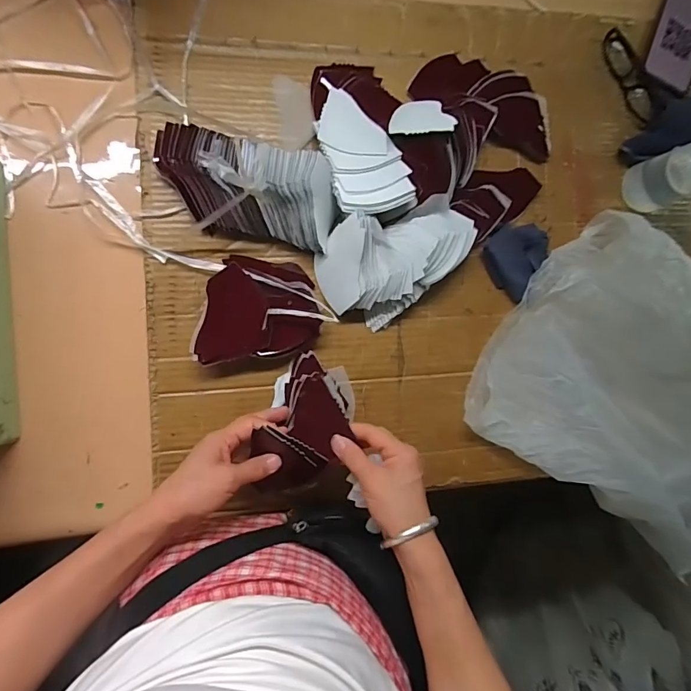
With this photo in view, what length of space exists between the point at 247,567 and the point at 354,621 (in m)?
0.100

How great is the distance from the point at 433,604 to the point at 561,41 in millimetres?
691

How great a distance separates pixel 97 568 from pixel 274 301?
0.283 meters

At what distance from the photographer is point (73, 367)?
0.466 m

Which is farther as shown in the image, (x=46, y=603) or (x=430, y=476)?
(x=430, y=476)

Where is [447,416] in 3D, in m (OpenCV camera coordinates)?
(0.122, 0.085, 0.540)

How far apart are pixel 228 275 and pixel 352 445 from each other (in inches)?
8.54

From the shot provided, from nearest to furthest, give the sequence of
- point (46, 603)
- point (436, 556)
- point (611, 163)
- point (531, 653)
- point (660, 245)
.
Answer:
point (46, 603), point (436, 556), point (660, 245), point (611, 163), point (531, 653)

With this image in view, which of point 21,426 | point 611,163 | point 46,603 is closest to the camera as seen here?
point 46,603

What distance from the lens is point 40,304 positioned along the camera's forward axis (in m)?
0.460

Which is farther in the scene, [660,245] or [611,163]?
[611,163]

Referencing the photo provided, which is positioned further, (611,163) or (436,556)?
(611,163)

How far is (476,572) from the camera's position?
4.254 ft

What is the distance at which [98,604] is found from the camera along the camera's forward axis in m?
0.333

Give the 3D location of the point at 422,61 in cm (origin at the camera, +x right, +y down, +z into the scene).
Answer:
(9.5, -35.4, 54.2)

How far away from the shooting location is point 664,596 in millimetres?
1209

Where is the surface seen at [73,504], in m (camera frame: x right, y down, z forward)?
(-0.284, 0.165, 0.443)

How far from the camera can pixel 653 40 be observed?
612mm

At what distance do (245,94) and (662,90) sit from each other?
550 mm

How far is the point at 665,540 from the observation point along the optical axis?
24.95 inches

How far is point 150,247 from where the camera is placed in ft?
1.524

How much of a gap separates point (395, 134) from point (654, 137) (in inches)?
14.22

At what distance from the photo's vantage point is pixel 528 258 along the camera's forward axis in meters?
0.565
